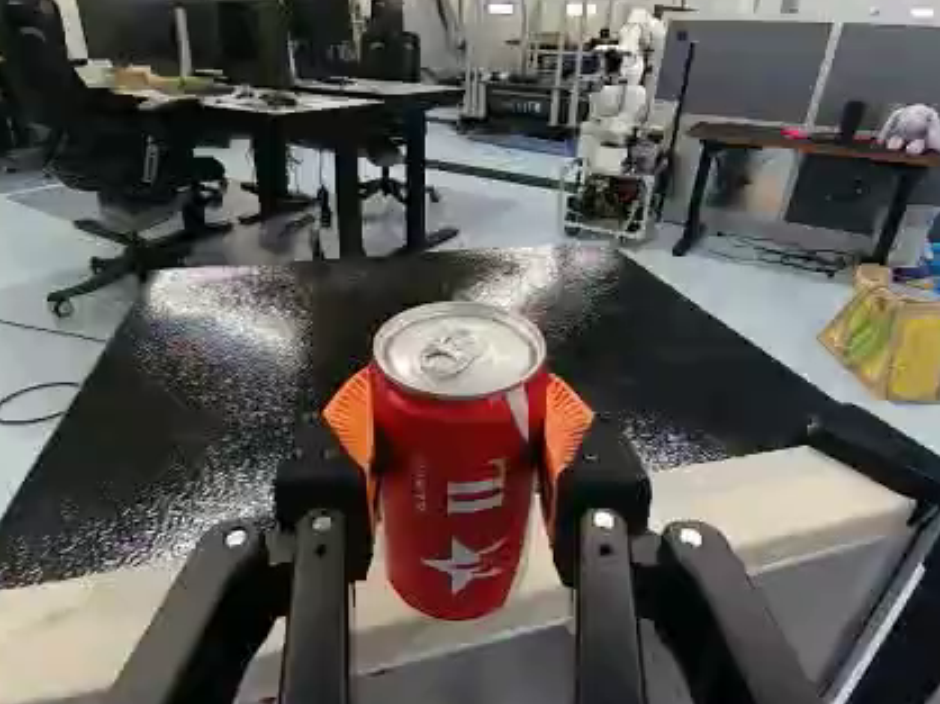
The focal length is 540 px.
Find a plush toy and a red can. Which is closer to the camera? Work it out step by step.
Plush toy: pixel (911, 131), depth ≈ 244.5 cm
Red can: pixel (462, 378), depth ≈ 15.8 cm
Depths: 15.8 < 244.5
Closer: red can
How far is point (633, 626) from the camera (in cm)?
10.3
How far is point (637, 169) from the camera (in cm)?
300.4
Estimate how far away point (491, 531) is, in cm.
17.4
